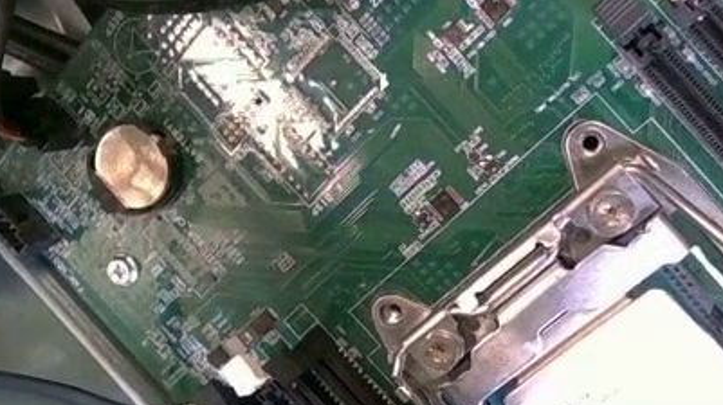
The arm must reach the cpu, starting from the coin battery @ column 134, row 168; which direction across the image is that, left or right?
right

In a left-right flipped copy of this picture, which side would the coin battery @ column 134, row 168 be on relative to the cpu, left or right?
right

